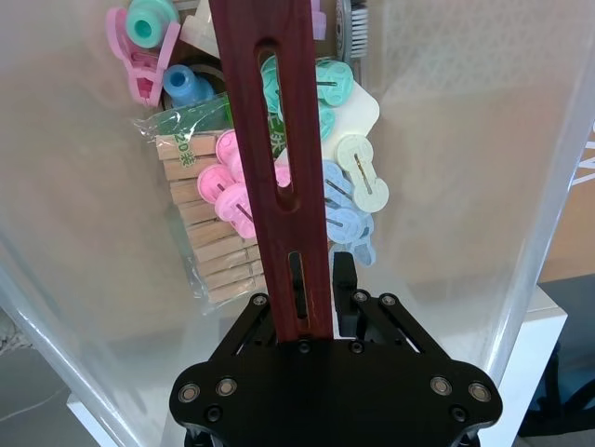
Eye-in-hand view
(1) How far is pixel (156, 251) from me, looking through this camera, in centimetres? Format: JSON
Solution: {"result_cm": 29.5}
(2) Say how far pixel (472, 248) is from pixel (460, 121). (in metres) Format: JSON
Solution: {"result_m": 0.130}
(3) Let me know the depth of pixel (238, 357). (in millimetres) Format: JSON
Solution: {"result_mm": 122}
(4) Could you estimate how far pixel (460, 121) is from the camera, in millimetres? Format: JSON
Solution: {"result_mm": 271}
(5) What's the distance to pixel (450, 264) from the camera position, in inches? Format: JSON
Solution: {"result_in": 13.7}
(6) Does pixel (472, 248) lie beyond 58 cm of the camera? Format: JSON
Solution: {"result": false}
